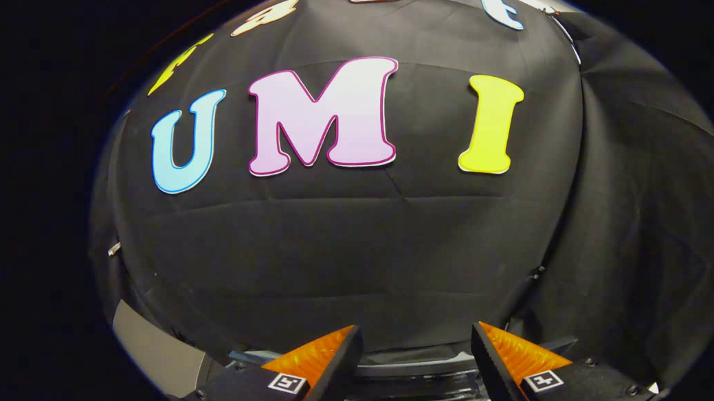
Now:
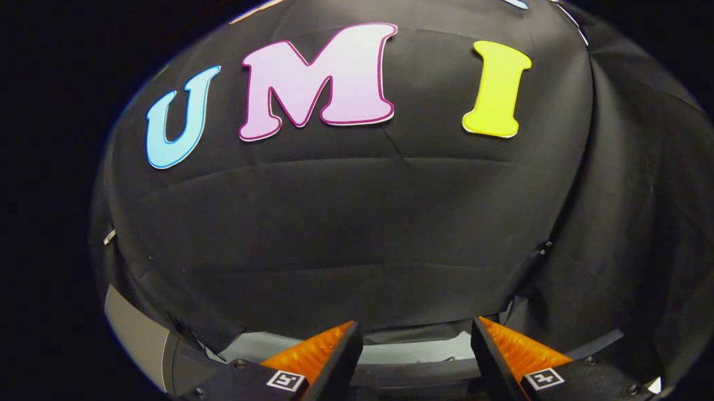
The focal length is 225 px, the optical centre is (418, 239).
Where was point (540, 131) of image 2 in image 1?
[531, 164]
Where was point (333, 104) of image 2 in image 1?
[339, 144]
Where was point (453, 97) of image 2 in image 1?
[450, 136]
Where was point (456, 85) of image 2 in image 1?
[453, 123]
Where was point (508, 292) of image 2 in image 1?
[504, 315]
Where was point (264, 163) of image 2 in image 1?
[273, 198]
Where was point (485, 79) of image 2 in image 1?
[480, 117]
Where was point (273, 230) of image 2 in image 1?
[282, 260]
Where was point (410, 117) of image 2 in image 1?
[410, 157]
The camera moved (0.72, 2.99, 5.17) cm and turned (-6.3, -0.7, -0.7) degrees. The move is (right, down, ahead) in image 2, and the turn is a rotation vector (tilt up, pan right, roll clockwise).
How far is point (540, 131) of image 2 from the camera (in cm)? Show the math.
Match in image 1: (531, 164)
Lens distortion: too large to triangulate
Depth by eye ≈ 47.2 cm
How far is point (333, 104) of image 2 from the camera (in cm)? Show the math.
Match in image 1: (339, 144)
Lens distortion: too large to triangulate
Depth by eye ≈ 36.7 cm
